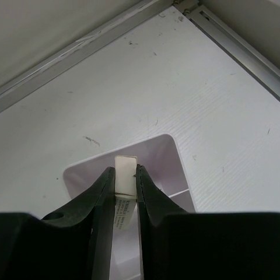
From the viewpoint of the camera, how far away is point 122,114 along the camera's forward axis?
340 millimetres

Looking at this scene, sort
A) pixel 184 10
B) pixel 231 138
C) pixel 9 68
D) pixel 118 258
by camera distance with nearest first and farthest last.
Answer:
pixel 118 258, pixel 231 138, pixel 9 68, pixel 184 10

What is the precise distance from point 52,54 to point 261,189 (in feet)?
1.27

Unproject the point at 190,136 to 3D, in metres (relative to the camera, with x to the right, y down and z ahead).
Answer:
(0.073, -0.005, 0.332)

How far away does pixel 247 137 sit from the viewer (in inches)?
13.14

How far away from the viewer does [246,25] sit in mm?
395

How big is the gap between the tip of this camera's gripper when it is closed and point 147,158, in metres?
0.08

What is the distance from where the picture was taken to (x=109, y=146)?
1.062ft

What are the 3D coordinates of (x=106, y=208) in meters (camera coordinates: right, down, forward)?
(-0.013, 0.027, 0.091)

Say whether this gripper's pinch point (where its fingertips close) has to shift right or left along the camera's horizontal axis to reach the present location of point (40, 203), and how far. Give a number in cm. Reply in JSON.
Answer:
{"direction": "left", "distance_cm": 12.1}

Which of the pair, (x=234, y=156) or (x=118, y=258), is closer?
(x=118, y=258)

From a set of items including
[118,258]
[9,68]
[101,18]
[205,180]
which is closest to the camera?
[118,258]

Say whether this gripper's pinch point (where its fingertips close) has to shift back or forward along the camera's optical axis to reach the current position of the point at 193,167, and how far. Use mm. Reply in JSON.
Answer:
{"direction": "forward", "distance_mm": 168}

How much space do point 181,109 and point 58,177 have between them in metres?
0.20

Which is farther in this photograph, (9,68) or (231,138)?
(9,68)

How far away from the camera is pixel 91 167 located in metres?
0.19

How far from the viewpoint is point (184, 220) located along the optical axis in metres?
0.03

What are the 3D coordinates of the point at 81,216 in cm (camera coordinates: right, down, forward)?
(-1.9, 2.4, 7.2)

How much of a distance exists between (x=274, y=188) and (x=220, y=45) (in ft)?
0.81

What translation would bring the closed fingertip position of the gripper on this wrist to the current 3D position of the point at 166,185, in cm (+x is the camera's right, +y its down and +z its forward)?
(4.0, 3.4, 12.8)

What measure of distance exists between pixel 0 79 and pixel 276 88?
1.442ft

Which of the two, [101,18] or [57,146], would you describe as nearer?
[57,146]

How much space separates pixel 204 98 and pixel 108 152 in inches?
8.83

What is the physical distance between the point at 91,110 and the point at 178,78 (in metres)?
0.14

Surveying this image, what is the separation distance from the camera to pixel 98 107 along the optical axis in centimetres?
34.3

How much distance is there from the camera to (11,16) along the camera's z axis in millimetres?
294

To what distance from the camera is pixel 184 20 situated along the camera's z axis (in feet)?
1.32
